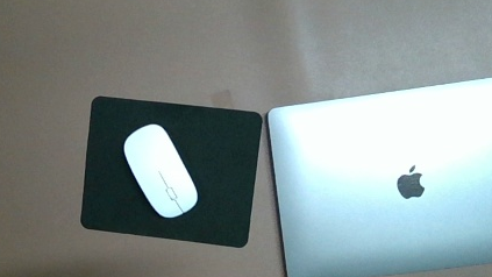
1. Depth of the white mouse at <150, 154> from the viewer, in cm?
The depth of the white mouse at <150, 154> is 51.9 centimeters.
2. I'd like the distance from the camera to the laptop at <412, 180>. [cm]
From the lens, the laptop at <412, 180> is about 51.5 centimeters away.
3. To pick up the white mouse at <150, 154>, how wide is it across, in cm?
Edge to edge, the white mouse at <150, 154> spans 5.5 centimeters.
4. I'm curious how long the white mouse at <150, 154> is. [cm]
Taking its longest dimension, the white mouse at <150, 154> measures about 11.0 centimeters.
